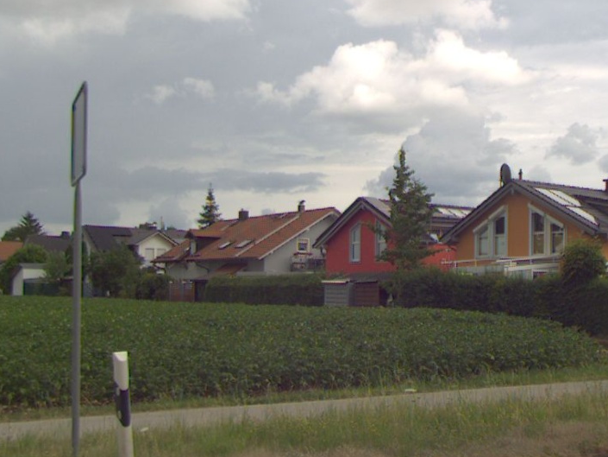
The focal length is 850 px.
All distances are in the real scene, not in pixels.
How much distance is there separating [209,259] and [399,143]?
98.4ft

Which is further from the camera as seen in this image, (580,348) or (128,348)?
(580,348)

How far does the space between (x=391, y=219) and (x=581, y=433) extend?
3114 cm

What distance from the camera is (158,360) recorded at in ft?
47.0

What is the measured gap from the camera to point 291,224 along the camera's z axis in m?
60.4

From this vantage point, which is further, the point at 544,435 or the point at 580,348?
the point at 580,348

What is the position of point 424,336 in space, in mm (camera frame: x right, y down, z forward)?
(2311, 1968, 15974)

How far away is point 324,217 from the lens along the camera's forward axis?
207 feet

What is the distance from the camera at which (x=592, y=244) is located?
1157 inches

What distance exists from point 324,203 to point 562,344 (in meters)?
45.0

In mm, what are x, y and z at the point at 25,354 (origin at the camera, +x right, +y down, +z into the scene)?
(-4320, 1890, 13523)

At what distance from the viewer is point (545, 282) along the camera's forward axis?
30229mm

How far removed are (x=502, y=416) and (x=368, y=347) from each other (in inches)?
276

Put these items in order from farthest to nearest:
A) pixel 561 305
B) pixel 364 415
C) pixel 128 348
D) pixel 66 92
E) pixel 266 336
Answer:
pixel 561 305, pixel 266 336, pixel 128 348, pixel 364 415, pixel 66 92

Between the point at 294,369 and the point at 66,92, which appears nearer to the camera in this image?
the point at 66,92

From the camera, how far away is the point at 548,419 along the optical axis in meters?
7.96

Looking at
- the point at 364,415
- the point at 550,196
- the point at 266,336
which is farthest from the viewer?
the point at 550,196

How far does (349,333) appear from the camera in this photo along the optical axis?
17.2 metres

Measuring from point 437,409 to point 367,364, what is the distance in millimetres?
6491

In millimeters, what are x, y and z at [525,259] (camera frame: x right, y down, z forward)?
(9598, 1294, 36043)

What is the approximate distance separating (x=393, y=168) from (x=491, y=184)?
511 cm

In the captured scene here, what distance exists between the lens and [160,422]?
9281mm

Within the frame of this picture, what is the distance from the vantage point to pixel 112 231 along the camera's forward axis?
68335 millimetres
